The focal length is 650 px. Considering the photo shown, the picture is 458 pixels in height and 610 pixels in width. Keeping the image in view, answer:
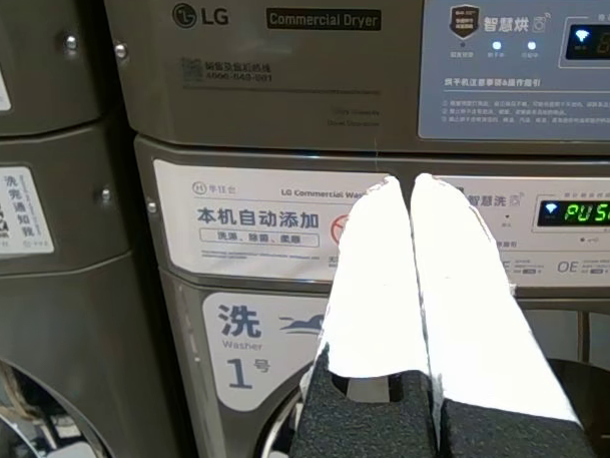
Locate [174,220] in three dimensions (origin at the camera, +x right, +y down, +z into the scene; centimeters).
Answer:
(-10.7, -0.7, 55.2)

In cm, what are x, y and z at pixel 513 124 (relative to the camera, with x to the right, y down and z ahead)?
(14.8, -7.4, 45.4)

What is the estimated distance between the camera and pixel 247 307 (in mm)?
585

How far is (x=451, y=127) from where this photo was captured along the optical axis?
46.2 centimetres

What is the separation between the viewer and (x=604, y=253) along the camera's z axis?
51.2cm

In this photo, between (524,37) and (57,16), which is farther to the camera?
(57,16)

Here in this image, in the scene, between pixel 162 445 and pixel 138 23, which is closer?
pixel 138 23

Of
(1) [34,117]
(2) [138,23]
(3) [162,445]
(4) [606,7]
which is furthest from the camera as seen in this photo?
(3) [162,445]

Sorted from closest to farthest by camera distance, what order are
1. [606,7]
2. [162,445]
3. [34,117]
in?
[606,7], [34,117], [162,445]

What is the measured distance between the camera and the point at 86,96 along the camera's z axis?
21.10 inches

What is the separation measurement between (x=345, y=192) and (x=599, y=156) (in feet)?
0.633

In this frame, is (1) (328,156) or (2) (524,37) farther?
(1) (328,156)

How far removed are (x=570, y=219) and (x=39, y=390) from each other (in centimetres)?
54.1

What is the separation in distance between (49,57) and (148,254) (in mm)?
210

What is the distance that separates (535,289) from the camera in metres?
0.535

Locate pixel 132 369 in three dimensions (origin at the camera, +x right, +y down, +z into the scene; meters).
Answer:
(-0.176, 0.144, 0.688)

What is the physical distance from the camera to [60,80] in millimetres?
519

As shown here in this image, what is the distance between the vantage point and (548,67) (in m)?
0.430

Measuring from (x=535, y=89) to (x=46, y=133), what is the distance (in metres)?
0.378

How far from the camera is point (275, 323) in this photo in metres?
0.589

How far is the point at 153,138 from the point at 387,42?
202 mm

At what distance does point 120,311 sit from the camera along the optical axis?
2.122ft

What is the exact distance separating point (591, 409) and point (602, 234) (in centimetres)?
23.8
